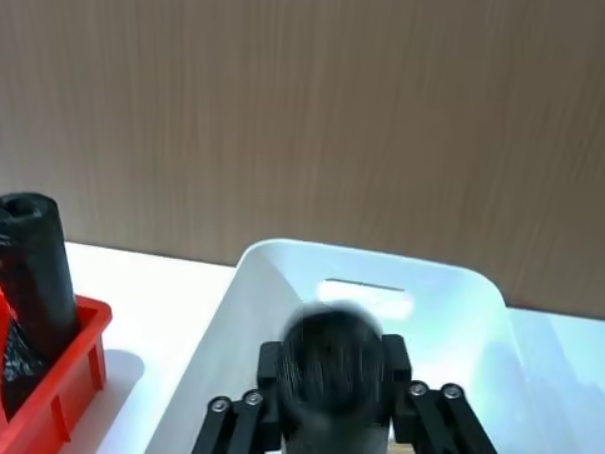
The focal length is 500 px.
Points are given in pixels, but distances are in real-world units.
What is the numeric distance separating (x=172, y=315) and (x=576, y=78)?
0.42m

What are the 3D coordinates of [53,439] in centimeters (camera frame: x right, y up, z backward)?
(-16.7, -14.3, -34.3)

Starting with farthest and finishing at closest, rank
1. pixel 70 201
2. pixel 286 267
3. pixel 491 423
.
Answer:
1. pixel 70 201
2. pixel 286 267
3. pixel 491 423

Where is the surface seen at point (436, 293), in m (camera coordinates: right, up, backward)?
(0.106, -0.052, -0.387)

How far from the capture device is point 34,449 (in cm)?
31.8

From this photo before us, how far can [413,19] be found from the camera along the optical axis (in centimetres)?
39.5

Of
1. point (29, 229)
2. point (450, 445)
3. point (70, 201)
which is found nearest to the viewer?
point (450, 445)

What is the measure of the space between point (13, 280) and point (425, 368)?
12.31 inches

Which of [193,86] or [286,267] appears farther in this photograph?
[193,86]

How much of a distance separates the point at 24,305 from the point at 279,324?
0.19 m

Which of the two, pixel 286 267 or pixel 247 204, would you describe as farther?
pixel 247 204

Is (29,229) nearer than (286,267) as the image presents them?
Yes

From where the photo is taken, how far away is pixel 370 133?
452 millimetres

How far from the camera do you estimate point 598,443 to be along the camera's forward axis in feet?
1.28

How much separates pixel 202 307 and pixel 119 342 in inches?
3.24

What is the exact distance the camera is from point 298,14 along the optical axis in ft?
1.34

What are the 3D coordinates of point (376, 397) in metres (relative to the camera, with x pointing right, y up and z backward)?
(0.021, -0.047, -0.138)

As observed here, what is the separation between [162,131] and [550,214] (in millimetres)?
385

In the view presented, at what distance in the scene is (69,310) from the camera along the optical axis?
13.53 inches

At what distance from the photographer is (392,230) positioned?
50.1 cm

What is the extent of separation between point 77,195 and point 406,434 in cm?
48.8

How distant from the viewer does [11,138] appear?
0.51 metres

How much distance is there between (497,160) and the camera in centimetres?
44.6
